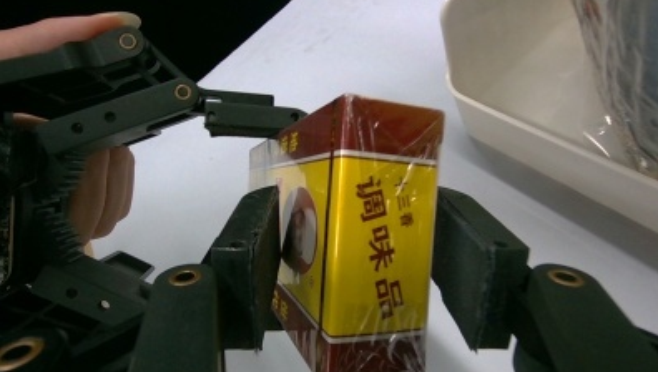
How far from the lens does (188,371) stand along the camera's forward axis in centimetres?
5.4

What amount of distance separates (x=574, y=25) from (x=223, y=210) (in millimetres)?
309

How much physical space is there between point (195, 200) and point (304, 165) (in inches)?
11.67

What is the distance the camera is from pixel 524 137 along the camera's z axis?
7.59 inches

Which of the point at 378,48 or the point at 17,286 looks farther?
the point at 378,48

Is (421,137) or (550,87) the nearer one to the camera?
(421,137)

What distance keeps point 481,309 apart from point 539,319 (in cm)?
1.4

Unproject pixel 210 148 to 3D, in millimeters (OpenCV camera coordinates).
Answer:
(-126, -39, 380)

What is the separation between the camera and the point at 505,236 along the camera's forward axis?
81mm

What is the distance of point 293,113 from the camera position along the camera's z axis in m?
0.102

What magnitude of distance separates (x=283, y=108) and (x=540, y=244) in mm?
171

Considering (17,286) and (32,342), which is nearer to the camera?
(32,342)

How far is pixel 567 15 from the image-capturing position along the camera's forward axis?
0.260 metres

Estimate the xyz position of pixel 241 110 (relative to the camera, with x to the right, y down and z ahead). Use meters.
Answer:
(-0.024, -0.021, 0.098)

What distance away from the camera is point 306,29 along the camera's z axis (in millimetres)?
434

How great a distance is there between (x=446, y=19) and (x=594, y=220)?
0.137 meters

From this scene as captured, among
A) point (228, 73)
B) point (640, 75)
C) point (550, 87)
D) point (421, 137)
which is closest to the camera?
point (421, 137)

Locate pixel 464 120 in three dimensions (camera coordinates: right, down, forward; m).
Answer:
(0.087, -0.042, 0.234)

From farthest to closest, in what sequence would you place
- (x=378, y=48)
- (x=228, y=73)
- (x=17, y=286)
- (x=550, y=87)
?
(x=228, y=73) → (x=378, y=48) → (x=550, y=87) → (x=17, y=286)

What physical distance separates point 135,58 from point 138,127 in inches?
0.71

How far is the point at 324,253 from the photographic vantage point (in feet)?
0.202

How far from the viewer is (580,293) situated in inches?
2.73

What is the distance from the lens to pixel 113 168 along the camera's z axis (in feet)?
0.503
